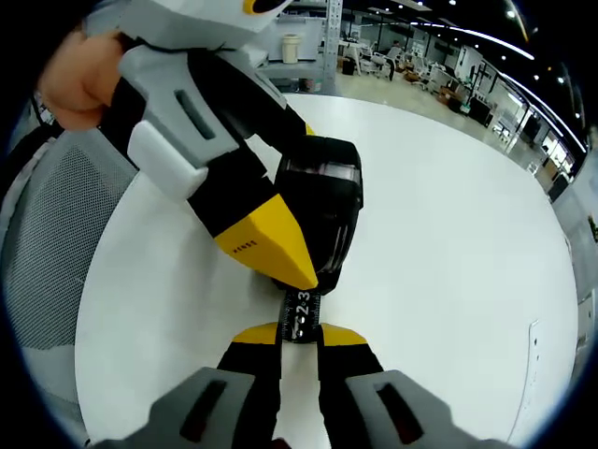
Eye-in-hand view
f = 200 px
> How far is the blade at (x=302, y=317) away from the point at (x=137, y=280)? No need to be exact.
Just about 6 in.
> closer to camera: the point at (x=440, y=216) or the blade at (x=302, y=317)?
That would be the blade at (x=302, y=317).
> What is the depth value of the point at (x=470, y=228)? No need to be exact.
The camera is 7 in from the point at (x=470, y=228).
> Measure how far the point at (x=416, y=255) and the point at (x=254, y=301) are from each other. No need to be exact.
Just about 6 in.
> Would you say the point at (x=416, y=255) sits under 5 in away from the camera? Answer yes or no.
No.
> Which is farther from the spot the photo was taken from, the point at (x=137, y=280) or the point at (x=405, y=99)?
The point at (x=405, y=99) sits farther back.
